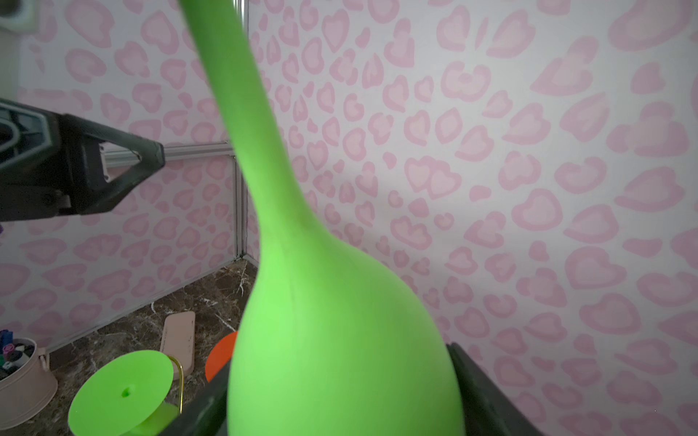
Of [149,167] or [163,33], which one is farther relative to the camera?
[163,33]

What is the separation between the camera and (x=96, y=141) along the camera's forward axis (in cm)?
17.8

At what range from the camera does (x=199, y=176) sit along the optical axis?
0.744 metres

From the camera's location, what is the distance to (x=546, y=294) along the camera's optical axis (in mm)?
452

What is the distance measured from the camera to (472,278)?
1.704 ft

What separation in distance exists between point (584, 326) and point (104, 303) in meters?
1.112

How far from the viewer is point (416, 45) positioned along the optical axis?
46.7 centimetres

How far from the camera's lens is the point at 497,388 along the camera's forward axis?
0.077 metres

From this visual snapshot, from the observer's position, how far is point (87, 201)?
0.173m

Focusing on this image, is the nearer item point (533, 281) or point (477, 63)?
point (477, 63)

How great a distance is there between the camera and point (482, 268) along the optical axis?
1.650 ft

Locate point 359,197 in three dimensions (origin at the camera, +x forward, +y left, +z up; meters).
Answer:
(0.624, -0.033, 0.051)

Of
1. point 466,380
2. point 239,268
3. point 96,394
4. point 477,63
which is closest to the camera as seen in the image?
point 466,380

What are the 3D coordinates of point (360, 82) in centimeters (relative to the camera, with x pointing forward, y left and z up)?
(54.5, -3.1, 28.6)

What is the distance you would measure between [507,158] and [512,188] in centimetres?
5.3

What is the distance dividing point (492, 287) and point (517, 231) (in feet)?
0.400

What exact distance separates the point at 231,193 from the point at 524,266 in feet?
2.821

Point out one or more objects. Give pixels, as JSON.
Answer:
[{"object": "bowl", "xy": [340, 340]}]
